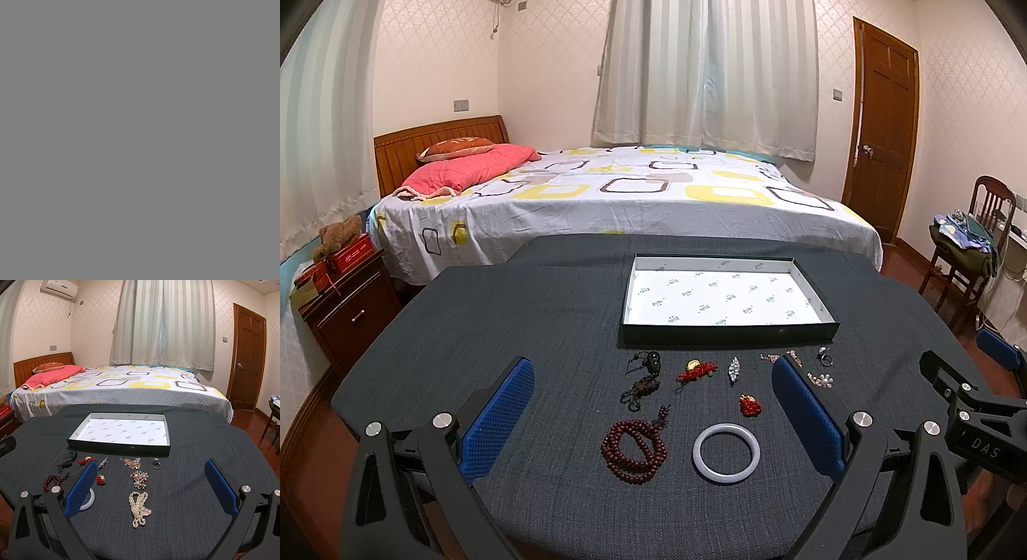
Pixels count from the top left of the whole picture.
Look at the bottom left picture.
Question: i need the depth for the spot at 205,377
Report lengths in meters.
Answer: approx. 1.93m

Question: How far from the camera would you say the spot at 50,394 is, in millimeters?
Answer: approx. 860mm

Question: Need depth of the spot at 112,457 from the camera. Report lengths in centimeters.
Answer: approx. 36cm

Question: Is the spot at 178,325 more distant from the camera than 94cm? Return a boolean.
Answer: true

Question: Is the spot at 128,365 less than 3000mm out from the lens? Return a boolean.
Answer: true

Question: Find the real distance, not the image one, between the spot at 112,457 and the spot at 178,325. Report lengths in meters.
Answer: approx. 2.05m

